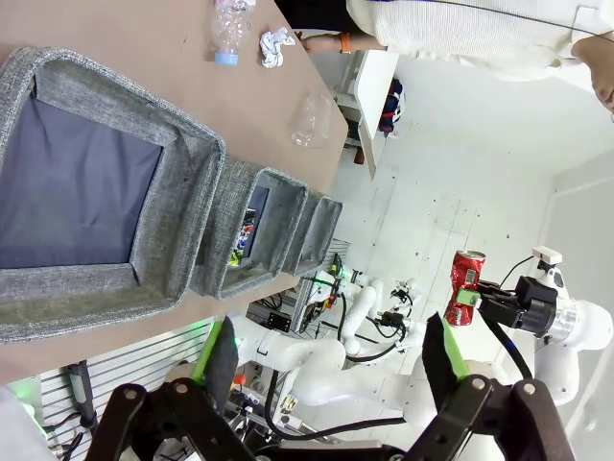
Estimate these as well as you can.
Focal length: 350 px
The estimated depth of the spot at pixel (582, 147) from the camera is 239.8 centimeters.
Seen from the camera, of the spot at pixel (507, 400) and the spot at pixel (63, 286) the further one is the spot at pixel (63, 286).
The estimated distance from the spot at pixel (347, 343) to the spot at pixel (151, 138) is 187.7 centimeters.
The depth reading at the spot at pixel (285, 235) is 76.7 centimeters.
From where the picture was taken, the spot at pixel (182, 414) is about 8.4 centimeters away.
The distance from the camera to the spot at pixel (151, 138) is 37.8 centimeters.
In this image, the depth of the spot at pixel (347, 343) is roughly 204.1 centimeters.
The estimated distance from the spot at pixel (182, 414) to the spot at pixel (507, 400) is 9.9 centimeters.
